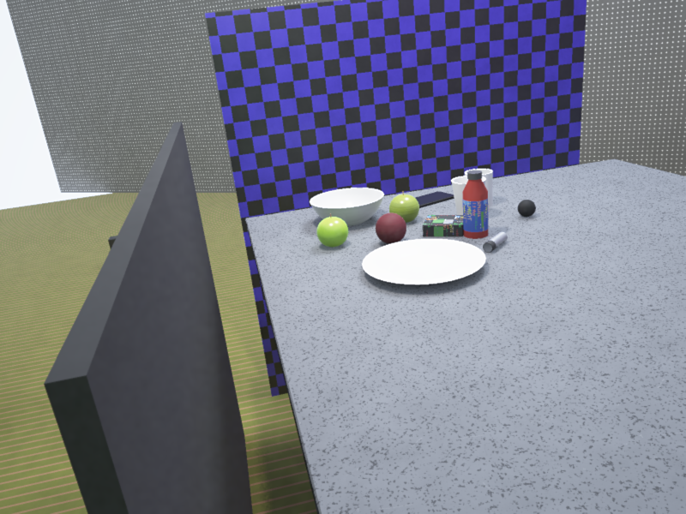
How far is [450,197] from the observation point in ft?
4.873

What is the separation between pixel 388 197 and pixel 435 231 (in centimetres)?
37.4

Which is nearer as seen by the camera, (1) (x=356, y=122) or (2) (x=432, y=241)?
(2) (x=432, y=241)

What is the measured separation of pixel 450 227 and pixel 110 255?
0.864m

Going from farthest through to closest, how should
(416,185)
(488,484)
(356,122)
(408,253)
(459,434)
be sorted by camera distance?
1. (416,185)
2. (356,122)
3. (408,253)
4. (459,434)
5. (488,484)

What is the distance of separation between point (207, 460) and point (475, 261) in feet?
1.917

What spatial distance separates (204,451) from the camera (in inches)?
27.34

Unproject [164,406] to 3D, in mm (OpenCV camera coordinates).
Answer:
(-151, 127, 477)

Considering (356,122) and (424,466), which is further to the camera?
(356,122)

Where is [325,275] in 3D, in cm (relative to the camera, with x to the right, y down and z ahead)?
(-3.4, 3.6, 108.7)

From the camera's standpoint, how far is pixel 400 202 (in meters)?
1.308

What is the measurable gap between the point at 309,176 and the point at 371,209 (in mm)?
448

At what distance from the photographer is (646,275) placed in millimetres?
942

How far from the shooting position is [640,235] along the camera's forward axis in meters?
1.114

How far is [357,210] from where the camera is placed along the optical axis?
130.5 centimetres

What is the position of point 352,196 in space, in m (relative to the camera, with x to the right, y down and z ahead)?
(0.026, -0.157, 1.461)

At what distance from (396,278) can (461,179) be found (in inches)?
16.87

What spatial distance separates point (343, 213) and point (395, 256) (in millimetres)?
235

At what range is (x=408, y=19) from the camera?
1636 millimetres

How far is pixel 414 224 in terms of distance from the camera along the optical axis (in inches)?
52.25

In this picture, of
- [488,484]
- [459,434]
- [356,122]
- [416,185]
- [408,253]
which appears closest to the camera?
[488,484]

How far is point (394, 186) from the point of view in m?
1.792
